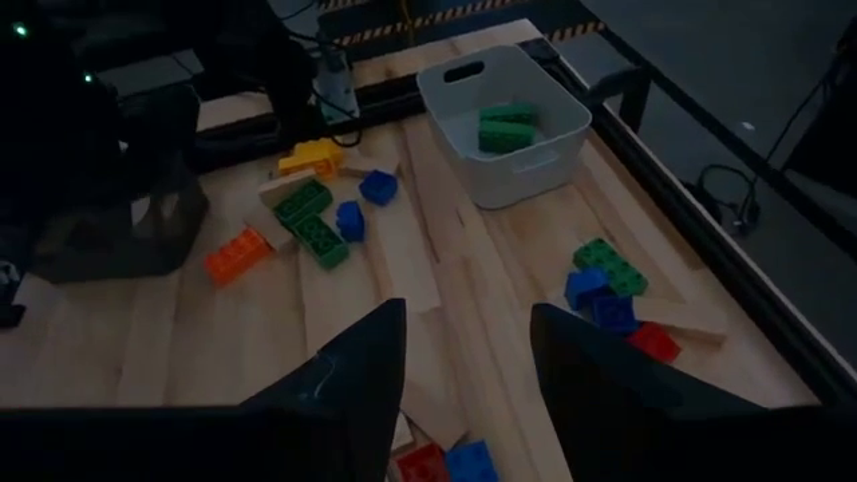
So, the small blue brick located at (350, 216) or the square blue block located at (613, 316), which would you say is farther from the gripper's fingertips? The small blue brick.
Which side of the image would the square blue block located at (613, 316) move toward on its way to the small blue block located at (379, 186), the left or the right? Left.
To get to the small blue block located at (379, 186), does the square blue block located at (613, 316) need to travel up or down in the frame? Up.
